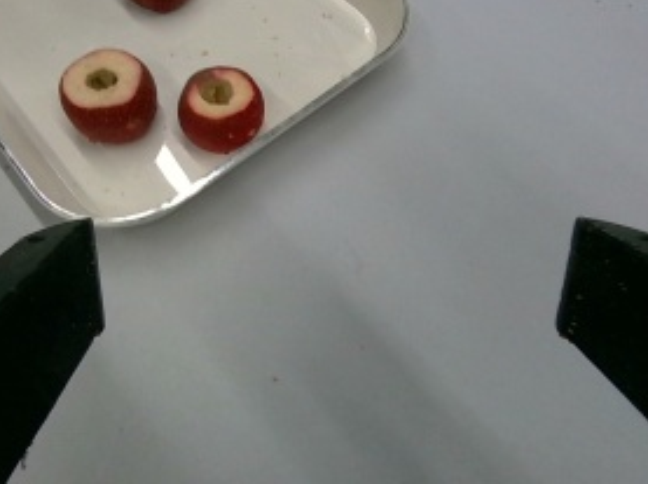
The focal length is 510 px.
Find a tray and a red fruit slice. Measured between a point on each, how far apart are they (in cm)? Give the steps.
Tray: pixel (12, 1), depth ≈ 20.5 cm
Red fruit slice: pixel (106, 80), depth ≈ 17.2 cm
Gap in the image plane ≈ 6.4 cm
Depth gap = 20.5 - 17.2 = 3.3 cm
Total distance = sqrt(gap in the image plane^2 + depth gap^2) = sqrt(6.4^2 + 3.3^2) = 7.2 cm
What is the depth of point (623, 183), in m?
0.18
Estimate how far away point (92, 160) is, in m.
0.17
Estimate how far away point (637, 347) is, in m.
0.07
